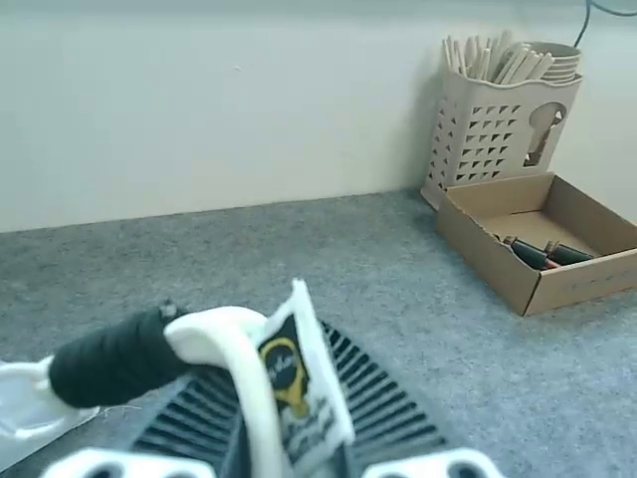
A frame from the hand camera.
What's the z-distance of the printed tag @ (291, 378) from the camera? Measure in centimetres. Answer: About 9.7 centimetres.
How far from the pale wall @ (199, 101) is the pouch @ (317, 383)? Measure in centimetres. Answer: About 41.7 centimetres.
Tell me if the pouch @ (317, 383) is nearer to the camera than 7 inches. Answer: Yep.
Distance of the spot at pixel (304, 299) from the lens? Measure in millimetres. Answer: About 106 millimetres.
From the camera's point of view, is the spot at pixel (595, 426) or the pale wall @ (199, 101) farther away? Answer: The pale wall @ (199, 101).
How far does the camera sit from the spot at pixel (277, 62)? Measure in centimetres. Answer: About 45.4 centimetres.
